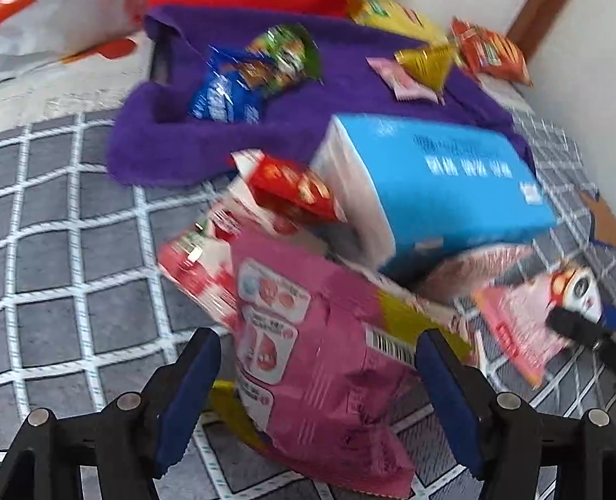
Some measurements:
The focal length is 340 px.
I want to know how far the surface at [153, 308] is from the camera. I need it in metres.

0.153 m

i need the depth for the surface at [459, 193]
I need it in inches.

6.6 in

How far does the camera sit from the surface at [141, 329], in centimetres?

14.6 cm

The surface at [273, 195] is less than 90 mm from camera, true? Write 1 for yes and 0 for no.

0

